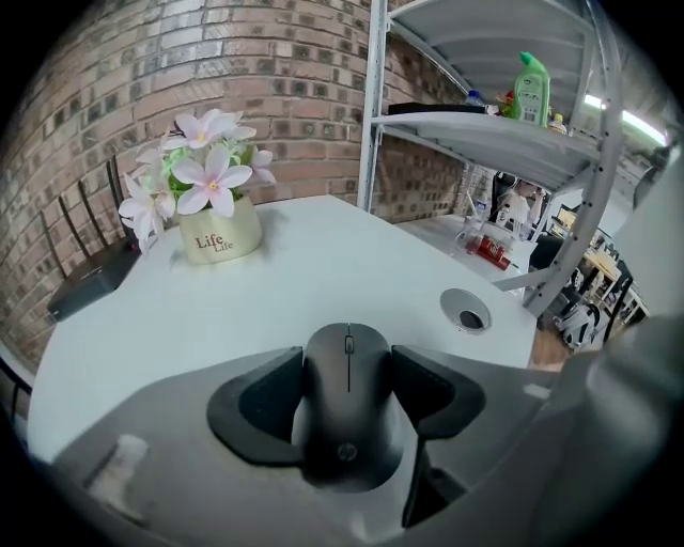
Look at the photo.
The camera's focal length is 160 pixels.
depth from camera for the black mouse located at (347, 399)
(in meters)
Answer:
0.073 meters
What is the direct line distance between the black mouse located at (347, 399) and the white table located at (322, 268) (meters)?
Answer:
0.148 meters
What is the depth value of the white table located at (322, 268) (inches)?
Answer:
7.9 inches
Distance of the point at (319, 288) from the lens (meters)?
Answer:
0.172 meters
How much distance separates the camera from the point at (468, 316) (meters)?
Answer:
0.144 meters
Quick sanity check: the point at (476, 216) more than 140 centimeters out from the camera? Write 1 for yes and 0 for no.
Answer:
0
